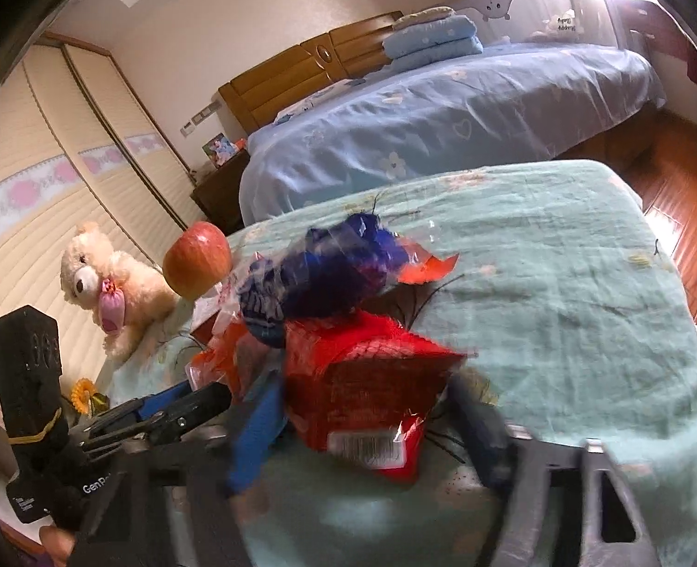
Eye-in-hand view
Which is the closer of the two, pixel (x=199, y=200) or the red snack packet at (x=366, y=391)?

Pretty sure it's the red snack packet at (x=366, y=391).

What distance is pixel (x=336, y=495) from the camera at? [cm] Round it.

Pixel (x=336, y=495) sits about 10 cm away.

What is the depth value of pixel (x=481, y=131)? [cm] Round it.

Somewhere near 40 cm.

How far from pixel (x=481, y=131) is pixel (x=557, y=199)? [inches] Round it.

~13 in

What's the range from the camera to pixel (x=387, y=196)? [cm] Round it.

26 cm or so.

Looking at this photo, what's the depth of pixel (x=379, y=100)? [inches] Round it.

Depth: 17 in.

